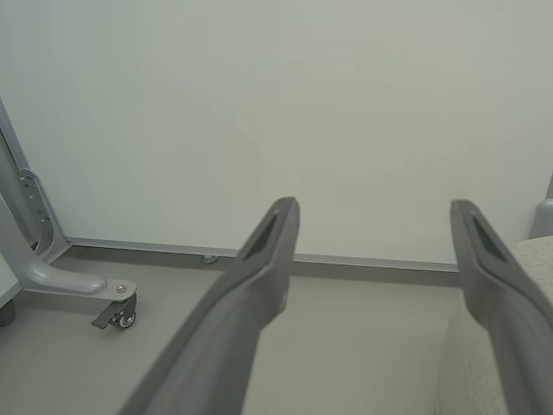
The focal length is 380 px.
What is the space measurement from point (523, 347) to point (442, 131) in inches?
21.87

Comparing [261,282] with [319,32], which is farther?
[319,32]

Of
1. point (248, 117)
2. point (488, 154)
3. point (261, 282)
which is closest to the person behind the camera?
point (261, 282)

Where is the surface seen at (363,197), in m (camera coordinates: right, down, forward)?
(0.152, -0.016, 0.658)

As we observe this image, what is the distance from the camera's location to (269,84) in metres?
0.595

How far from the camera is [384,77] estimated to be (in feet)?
1.760

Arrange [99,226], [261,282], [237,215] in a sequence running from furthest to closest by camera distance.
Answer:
[99,226] > [237,215] > [261,282]

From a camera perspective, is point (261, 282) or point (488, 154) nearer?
point (261, 282)

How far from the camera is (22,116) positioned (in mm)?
757

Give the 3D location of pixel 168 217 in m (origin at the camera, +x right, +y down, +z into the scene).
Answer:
(-0.203, 0.017, 0.799)

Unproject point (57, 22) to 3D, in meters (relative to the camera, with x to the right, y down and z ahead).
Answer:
(-0.333, -0.285, 0.637)

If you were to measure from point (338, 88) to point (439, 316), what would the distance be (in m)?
0.457

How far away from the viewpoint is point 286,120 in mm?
619

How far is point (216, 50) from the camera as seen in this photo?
0.590 meters

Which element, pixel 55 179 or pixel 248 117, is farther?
pixel 55 179

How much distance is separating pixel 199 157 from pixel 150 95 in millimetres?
125

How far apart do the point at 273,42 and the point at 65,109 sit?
1.290 ft

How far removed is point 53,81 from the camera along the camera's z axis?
2.291 ft

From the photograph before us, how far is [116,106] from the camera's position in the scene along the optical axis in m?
0.692

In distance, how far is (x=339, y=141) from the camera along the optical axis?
2.011 ft

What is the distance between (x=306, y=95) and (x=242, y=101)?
0.105 metres

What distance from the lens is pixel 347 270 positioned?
2.681 feet

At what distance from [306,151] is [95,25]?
37.1 cm
